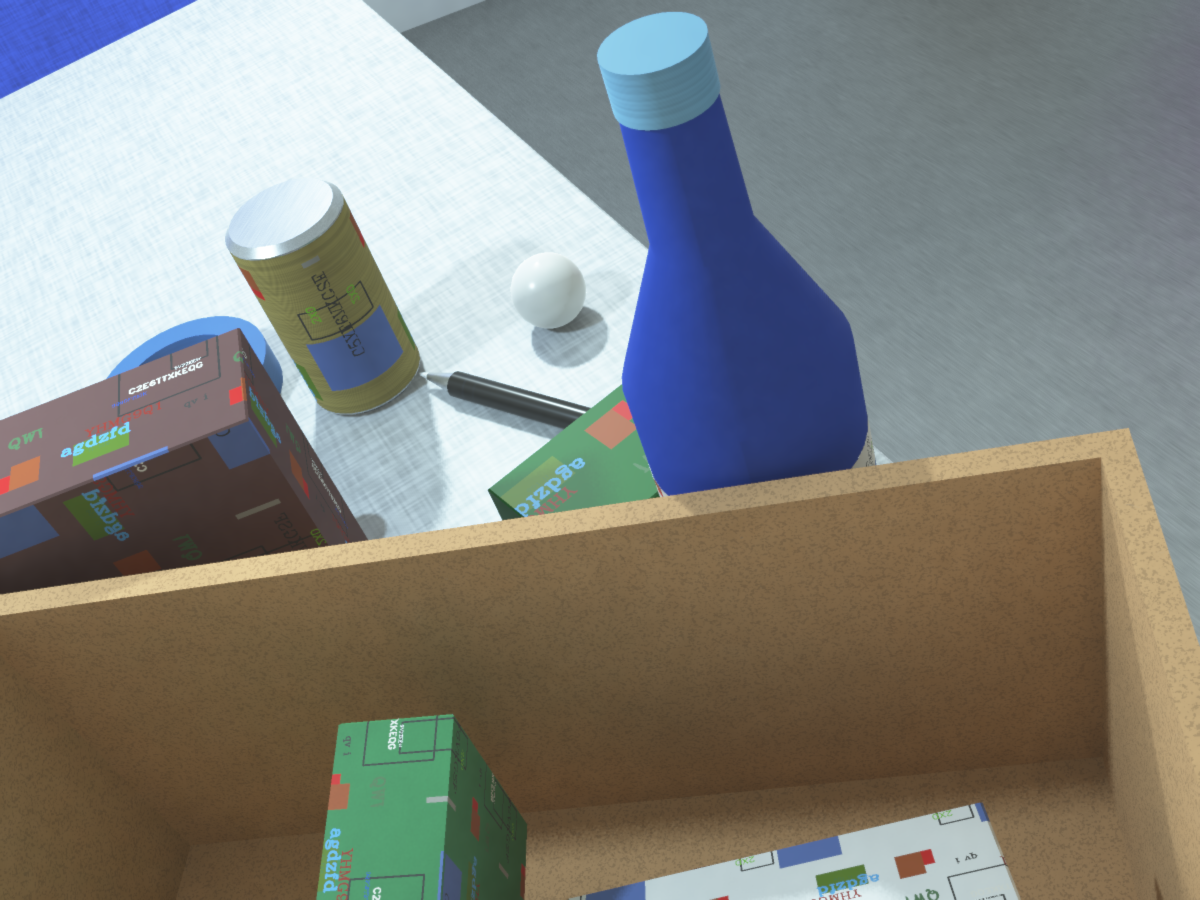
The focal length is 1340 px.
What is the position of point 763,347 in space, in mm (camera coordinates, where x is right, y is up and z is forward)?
(48, 30, 396)

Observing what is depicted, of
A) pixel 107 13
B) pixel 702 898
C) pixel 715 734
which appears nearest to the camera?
pixel 702 898

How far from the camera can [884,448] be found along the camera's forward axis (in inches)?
63.67

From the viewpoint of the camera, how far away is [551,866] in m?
0.53

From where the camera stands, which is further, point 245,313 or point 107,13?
point 107,13

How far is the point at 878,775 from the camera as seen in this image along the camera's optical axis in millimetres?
518

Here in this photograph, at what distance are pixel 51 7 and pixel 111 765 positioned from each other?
2.875 feet

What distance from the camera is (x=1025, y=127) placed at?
1.97 metres

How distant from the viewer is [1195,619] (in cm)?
135.0

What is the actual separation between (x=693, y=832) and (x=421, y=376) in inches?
13.45

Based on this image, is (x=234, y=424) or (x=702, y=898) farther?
(x=234, y=424)

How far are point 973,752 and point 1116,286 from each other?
4.406 ft

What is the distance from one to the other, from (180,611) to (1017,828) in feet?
1.02

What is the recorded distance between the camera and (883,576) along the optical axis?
16.92 inches

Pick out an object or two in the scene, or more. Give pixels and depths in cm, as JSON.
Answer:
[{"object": "ball", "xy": [548, 290], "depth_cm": 73.7}]

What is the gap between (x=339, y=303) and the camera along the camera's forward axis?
2.315 feet

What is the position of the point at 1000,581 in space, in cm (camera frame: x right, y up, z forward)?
(12.8, -4.2, 42.9)

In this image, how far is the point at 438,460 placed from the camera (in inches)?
28.23
